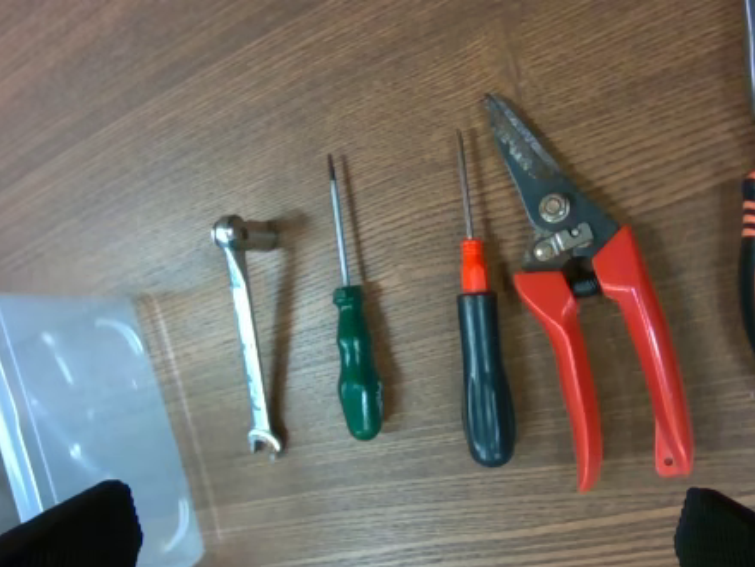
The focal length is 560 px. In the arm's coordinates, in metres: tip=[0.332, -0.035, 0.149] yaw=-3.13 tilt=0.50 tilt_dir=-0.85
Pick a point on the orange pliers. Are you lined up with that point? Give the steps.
Orange pliers: pixel (580, 263)
Where the gripper would land: (531, 368)
Gap right in the image ≈ 0.021 m
Gap up in the image ≈ 0.046 m
Image right, in the arm's axes = (cos(yaw), sin(yaw)) = (cos(-3.13), sin(-3.13)) = (-1.000, -0.012)
Image up, in the arm's axes = (-sin(yaw), cos(yaw)) = (0.012, -1.000)
Move = gap right × image right + gap up × image up = 0.021 × (-1.000, -0.012) + 0.046 × (0.012, -1.000) = (-0.020, -0.046) m
Target = tip + move = (0.332, -0.035) + (-0.020, -0.046) = (0.312, -0.081) m
Distance to move = √((-0.020)² + (-0.046)²) = 0.050 m
Lined up (within 0.02 m)? 0.050 ≥ 0.02, so no
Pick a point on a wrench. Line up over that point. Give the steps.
Wrench: pixel (237, 234)
Where the gripper would land: (531, 368)
Gap right in the image ≈ -0.134 m
Gap up in the image ≈ 0.059 m
Image right, in the arm's axes = (cos(yaw), sin(yaw)) = (cos(-3.13), sin(-3.13)) = (-1.000, -0.012)
Image up, in the arm's axes = (-sin(yaw), cos(yaw)) = (0.012, -1.000)
Move = gap right × image right + gap up × image up = -0.134 × (-1.000, -0.012) + 0.059 × (0.012, -1.000) = (0.135, -0.057) m
Target = tip + move = (0.332, -0.035) + (0.135, -0.057) = (0.467, -0.092) m
Distance to move = √(0.135² + (-0.057)²) = 0.147 m
Lined up already (within 0.02 m)? 0.147 ≥ 0.02, so no
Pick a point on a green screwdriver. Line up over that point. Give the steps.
Green screwdriver: pixel (361, 384)
Where the gripper would land: (531, 368)
Gap right in the image ≈ -0.075 m
Gap up in the image ≈ -0.010 m
Image right, in the arm's axes = (cos(yaw), sin(yaw)) = (cos(-3.13), sin(-3.13)) = (-1.000, -0.012)
Image up, in the arm's axes = (-sin(yaw), cos(yaw)) = (0.012, -1.000)
Move = gap right × image right + gap up × image up = -0.075 × (-1.000, -0.012) + (-0.010) × (0.012, -1.000) = (0.075, 0.011) m
Target = tip + move = (0.332, -0.035) + (0.075, 0.011) = (0.407, -0.024) m
Distance to move = √(0.075² + 0.011²) = 0.076 m
Lined up already (within 0.02 m)? 0.076 ≥ 0.02, so no
